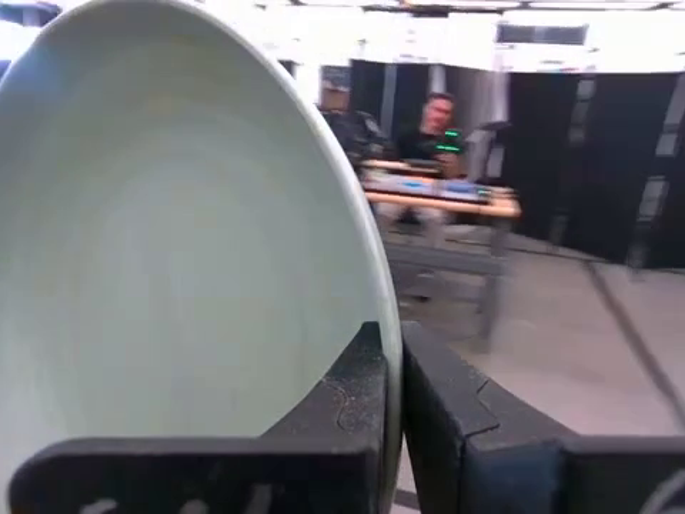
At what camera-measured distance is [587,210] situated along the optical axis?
449.7 centimetres

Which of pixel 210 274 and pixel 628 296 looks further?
pixel 628 296

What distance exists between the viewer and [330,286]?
12.0 cm

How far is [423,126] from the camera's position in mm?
3938

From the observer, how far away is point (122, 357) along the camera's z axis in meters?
0.167

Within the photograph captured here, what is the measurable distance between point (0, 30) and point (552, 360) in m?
4.922

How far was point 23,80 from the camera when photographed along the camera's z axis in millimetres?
159

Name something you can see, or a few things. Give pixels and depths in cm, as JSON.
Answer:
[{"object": "person", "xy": [437, 122], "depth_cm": 383.6}]

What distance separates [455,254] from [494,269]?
22.2 centimetres

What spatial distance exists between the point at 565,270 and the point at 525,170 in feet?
4.009

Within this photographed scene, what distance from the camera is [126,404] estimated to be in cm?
16.6

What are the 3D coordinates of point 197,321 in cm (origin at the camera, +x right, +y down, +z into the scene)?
(-4.6, 2.1, 14.9)

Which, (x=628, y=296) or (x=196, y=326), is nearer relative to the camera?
(x=196, y=326)

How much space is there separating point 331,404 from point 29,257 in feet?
0.553

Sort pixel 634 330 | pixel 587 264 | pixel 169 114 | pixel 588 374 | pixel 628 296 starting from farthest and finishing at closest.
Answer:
pixel 587 264 > pixel 628 296 > pixel 634 330 > pixel 588 374 > pixel 169 114

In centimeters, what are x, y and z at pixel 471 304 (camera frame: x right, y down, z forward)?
(84.7, 31.3, 302.5)

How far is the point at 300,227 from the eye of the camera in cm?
12.5

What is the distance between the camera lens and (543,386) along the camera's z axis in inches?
91.53
